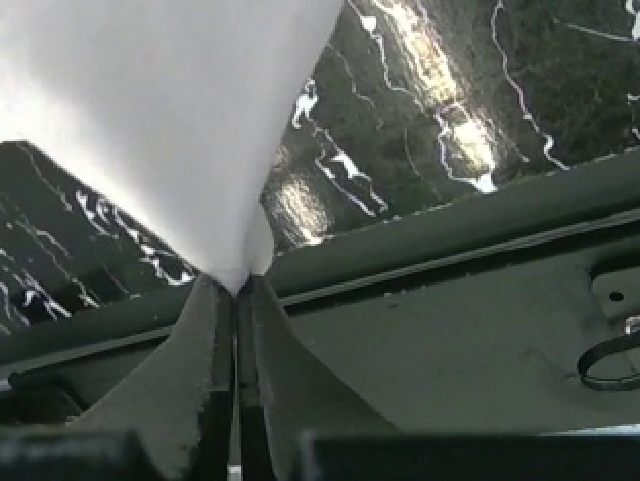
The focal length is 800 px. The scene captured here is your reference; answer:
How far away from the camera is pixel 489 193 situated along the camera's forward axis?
0.40 m

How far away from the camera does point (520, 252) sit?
421 millimetres

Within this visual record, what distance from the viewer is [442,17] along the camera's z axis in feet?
1.15

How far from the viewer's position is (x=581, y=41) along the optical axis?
0.34 m

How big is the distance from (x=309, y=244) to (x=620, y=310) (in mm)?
164

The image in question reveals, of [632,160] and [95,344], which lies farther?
[95,344]

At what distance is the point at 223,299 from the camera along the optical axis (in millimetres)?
129

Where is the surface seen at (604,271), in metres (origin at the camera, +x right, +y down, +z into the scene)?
(0.136, 0.014, 0.401)

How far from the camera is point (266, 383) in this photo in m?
0.09

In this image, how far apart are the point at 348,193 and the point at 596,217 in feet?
0.40

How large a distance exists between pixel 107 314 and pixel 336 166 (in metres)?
0.23

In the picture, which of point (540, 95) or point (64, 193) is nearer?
point (540, 95)

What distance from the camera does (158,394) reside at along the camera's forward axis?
9.0 cm

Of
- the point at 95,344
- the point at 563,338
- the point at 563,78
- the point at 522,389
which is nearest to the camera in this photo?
the point at 563,78

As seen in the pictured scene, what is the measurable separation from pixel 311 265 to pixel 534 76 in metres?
0.17

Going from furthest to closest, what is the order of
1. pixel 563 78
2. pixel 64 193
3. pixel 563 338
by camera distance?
pixel 64 193
pixel 563 338
pixel 563 78

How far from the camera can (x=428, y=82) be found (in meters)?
0.37

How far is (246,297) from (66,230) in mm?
422

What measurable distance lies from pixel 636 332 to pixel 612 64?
0.14m

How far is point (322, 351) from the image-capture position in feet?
1.66

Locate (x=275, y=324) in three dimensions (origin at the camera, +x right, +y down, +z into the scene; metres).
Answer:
(-0.007, 0.012, 0.116)

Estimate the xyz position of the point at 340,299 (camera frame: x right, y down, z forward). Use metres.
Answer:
(0.011, 0.034, 0.477)
